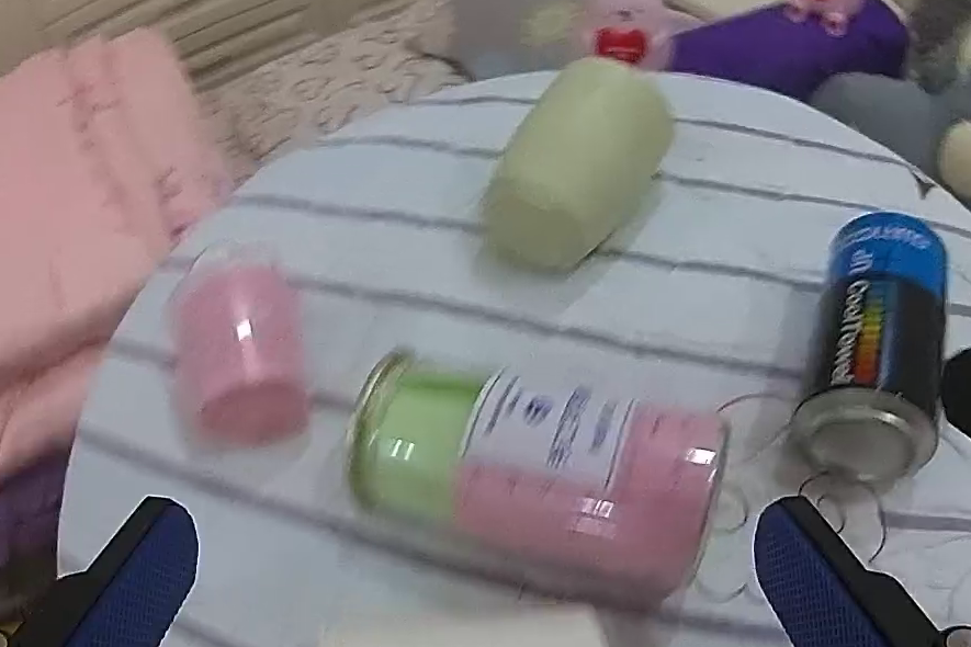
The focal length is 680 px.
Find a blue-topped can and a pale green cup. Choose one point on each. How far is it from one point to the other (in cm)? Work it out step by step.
Blue-topped can: pixel (867, 416), depth ≈ 22.0 cm
Pale green cup: pixel (574, 172), depth ≈ 32.2 cm
Gap across the image ≈ 14.5 cm
Depth gap = 32.2 - 22.0 = 10.2 cm
Straight-line distance = √(gap across the image² + depth gap²) = √(14.5² + 10.2²) = 17.7 cm
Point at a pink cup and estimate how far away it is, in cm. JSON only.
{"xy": [239, 331], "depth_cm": 29.1}
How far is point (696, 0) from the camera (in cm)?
105.4
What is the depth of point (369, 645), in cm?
18.4
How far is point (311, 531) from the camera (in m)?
0.28
